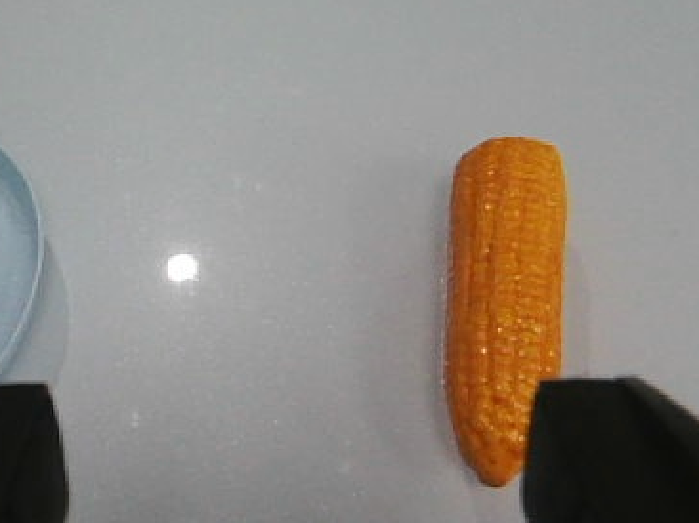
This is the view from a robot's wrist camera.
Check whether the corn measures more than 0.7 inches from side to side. Yep.
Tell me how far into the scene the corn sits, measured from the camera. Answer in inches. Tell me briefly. Looking through the camera, the corn is about 13.8 inches away.
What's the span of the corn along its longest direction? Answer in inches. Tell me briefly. The estimate for the length of the corn is 5.1 inches.
